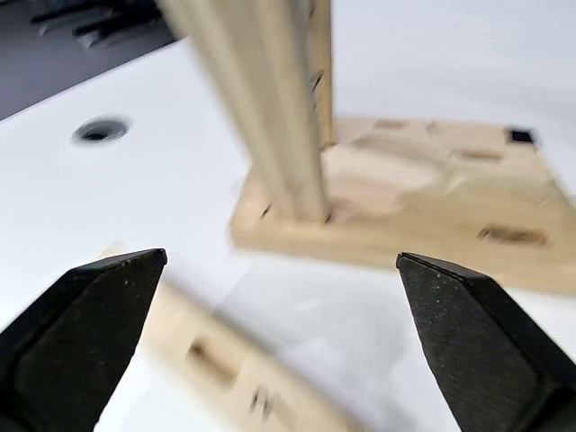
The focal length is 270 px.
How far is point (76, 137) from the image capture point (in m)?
0.312

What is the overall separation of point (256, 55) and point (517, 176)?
22.3 centimetres

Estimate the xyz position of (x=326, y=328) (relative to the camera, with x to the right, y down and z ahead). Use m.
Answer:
(0.024, 0.060, 0.174)

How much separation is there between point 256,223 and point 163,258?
98 millimetres

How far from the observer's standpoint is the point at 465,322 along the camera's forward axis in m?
0.064

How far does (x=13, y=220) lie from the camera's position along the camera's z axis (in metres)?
0.237

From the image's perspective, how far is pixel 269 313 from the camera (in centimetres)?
18.1

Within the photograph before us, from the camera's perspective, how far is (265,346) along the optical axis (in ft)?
0.554

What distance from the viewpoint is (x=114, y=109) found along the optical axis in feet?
1.143

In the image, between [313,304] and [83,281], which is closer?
[83,281]

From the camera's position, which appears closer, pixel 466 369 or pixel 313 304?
pixel 466 369

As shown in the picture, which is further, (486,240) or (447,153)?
(447,153)

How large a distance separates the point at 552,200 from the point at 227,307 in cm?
24.3

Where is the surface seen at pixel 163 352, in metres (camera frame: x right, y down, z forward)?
(-0.068, 0.064, 0.150)

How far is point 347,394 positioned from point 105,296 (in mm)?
136

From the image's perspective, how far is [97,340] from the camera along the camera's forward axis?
6.4 centimetres

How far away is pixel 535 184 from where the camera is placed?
207 mm
